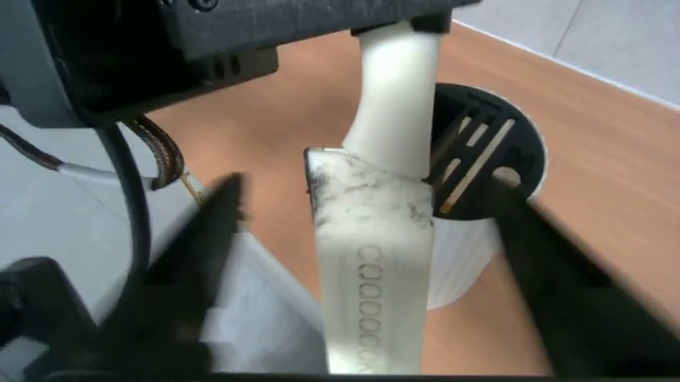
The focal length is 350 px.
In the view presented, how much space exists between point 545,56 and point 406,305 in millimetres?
654

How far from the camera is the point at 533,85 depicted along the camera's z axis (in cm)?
57.1

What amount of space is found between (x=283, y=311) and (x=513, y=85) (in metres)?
0.98

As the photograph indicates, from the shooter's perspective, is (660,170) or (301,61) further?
(301,61)

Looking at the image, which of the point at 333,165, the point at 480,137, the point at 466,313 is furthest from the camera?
the point at 466,313

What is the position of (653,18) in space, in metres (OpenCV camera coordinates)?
(0.442, -0.236, 0.479)

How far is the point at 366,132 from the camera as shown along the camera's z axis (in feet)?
0.37

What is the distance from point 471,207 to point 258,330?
110.6 cm

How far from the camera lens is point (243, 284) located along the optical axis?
4.095ft

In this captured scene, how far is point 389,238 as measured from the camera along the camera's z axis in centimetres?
11.5

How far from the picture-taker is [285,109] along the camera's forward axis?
585 millimetres

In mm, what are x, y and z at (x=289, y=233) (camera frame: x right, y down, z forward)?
(-62, 60, 450)

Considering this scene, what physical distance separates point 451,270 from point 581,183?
30.0 cm

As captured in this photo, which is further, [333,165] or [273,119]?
[273,119]

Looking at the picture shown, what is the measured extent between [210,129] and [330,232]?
20.28 inches

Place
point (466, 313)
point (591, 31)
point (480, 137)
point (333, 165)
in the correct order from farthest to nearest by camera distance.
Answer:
1. point (591, 31)
2. point (466, 313)
3. point (480, 137)
4. point (333, 165)

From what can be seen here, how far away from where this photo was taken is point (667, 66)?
0.50 meters

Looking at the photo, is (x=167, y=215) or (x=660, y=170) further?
(x=167, y=215)

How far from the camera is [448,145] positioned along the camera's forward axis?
272 mm

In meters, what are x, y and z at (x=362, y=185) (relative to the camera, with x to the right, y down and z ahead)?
(0.008, -0.001, 0.115)

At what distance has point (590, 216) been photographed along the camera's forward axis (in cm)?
43.1

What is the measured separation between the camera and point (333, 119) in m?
0.56

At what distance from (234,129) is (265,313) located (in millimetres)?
823
